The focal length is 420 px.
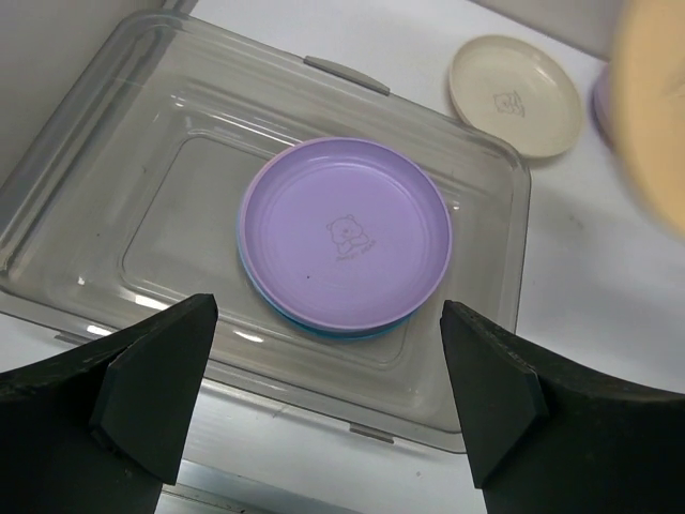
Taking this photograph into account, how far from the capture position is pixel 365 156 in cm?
43.2

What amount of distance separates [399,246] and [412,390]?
14.2 centimetres

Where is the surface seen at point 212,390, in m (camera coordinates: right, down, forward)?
(-0.117, 0.116, 0.377)

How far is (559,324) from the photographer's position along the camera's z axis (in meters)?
0.476

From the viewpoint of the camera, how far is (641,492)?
0.055 meters

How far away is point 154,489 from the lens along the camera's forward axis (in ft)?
0.345

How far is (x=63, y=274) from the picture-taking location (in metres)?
0.379

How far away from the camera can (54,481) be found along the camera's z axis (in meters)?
0.070

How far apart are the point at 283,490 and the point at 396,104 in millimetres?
376

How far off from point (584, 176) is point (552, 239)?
121mm

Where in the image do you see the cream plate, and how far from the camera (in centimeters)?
(516,94), 57.9 centimeters

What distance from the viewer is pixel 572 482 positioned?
0.223 feet

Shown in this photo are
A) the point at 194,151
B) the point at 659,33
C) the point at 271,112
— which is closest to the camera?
the point at 659,33

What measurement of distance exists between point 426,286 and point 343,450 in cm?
16.8

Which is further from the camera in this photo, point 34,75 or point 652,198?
point 34,75

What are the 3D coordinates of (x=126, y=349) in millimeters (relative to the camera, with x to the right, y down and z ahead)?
(-48, 20, 92)

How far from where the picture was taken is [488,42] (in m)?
0.585

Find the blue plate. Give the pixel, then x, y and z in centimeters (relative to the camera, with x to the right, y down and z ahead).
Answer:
(321, 328), at (-1.8, 5.8, 36.6)

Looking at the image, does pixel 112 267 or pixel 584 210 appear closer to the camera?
pixel 112 267
